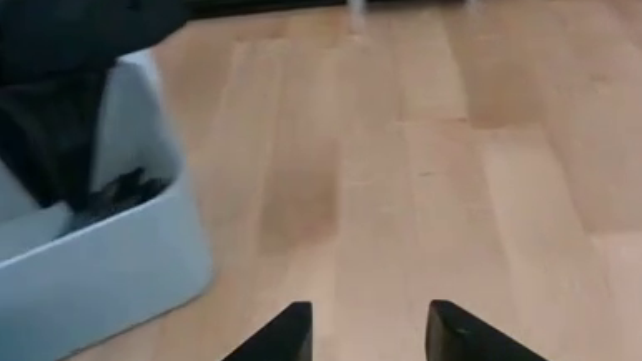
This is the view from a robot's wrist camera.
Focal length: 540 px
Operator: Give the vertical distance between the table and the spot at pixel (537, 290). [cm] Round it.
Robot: roughly 0 centimetres
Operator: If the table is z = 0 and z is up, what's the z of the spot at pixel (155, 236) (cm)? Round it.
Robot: roughly 6 centimetres
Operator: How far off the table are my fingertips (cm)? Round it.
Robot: roughly 14 centimetres
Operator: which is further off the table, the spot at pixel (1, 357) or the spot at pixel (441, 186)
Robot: the spot at pixel (1, 357)
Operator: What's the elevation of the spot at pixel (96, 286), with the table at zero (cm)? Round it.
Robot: roughly 5 centimetres
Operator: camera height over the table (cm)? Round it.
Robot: roughly 24 centimetres
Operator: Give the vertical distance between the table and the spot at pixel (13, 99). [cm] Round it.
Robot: roughly 12 centimetres
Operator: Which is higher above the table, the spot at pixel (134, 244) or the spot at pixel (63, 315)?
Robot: the spot at pixel (134, 244)
